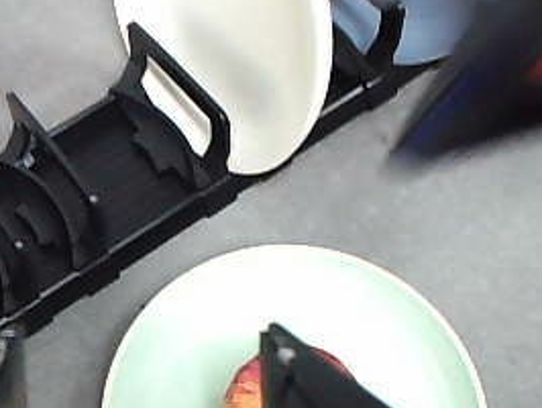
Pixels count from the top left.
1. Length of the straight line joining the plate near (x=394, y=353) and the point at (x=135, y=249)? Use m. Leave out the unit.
0.166
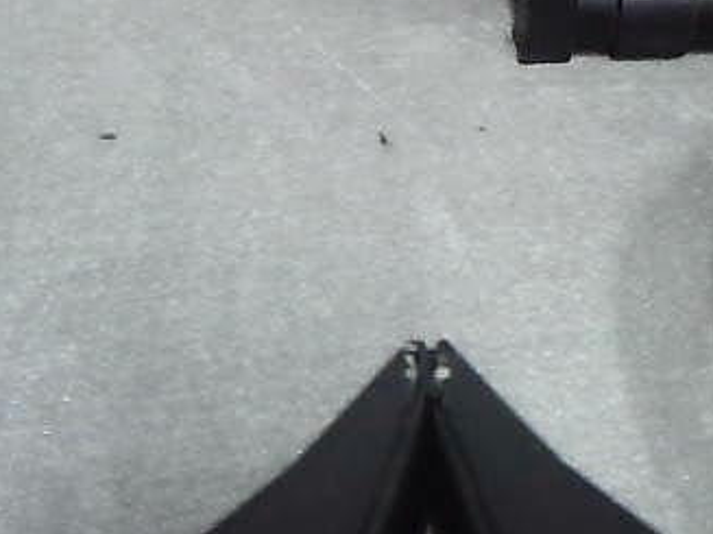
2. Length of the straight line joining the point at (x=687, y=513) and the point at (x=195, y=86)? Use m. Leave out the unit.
0.172
